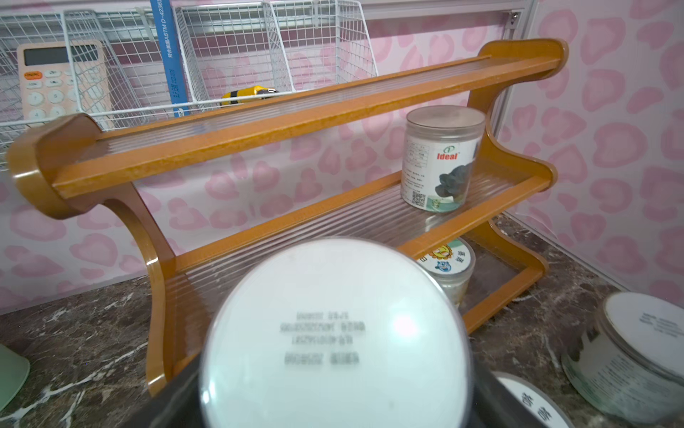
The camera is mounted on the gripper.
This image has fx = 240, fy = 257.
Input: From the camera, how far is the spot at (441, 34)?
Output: ~46.8 cm.
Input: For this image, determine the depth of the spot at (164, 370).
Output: ~16.3 cm.
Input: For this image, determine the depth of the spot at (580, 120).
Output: ~44.3 cm.
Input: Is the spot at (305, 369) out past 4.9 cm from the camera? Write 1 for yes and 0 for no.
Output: 1
